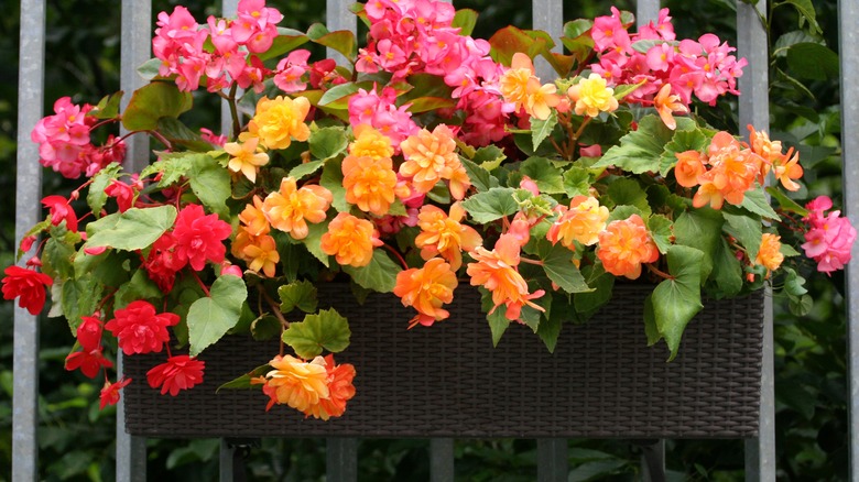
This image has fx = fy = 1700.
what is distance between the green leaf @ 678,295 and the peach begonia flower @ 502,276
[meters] about 0.18 m
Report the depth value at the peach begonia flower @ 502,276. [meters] about 1.51 m
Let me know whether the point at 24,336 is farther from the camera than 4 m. nope
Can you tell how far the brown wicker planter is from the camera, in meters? about 1.66 m
